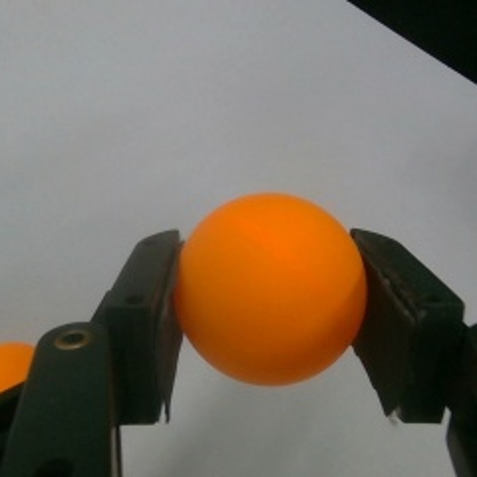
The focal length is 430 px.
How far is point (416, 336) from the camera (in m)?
0.066
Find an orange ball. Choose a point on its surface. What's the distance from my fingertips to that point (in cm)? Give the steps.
Where the fingertips would meet: pixel (259, 267), depth ≈ 11.4 cm
Orange ball: pixel (271, 285), depth ≈ 6.7 cm
Forward = object depth - fingertip depth = 6.7 - 11.4 = -4.7 cm
Right of the fingertips ≈ -0.2 cm
Down from the fingertips ≈ 0.0 cm
Straight-line distance = sqrt(forward^2 + right^2 + down^2) = sqrt((-4.7)^2 + (-0.2)^2 + 0.0^2) = 4.7 cm
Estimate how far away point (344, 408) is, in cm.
19.5
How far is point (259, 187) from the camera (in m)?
0.260
